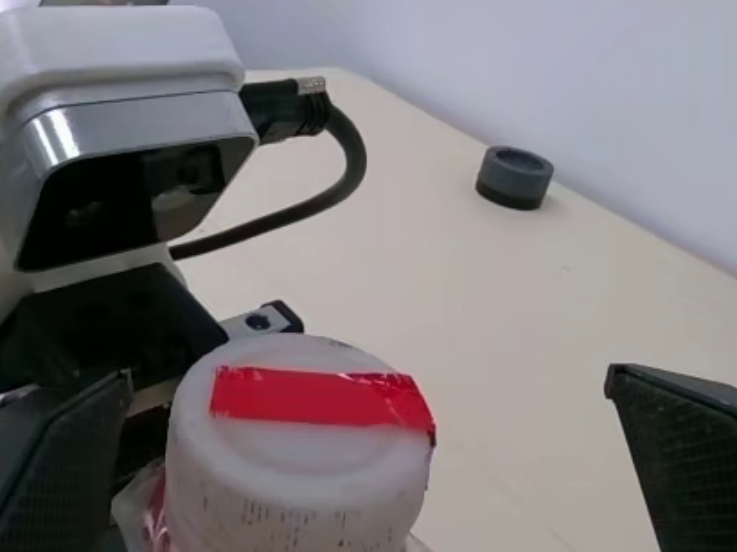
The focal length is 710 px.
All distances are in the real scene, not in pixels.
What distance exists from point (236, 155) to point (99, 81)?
0.030 m

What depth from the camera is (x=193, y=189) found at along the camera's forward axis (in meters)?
0.148

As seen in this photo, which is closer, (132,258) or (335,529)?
(335,529)

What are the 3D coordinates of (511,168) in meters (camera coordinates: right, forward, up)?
(0.133, 0.691, 0.100)

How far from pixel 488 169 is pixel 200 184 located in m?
0.585

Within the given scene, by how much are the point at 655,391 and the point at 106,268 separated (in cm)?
13.4

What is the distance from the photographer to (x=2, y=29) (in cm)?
11.6

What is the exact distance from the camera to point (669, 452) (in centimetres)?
9.1

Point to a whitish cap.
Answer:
[304,452]

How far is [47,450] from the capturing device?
0.070 m

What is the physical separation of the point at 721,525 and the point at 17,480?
0.075 metres

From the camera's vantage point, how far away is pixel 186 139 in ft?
0.412

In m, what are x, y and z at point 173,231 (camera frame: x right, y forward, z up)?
(-0.048, 0.171, 0.011)

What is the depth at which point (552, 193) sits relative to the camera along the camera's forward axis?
0.761 metres

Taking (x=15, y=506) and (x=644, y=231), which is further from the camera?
(x=644, y=231)

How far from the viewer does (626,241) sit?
2.282 feet

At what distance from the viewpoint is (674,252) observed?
701 millimetres

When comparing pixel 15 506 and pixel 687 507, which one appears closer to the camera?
pixel 15 506
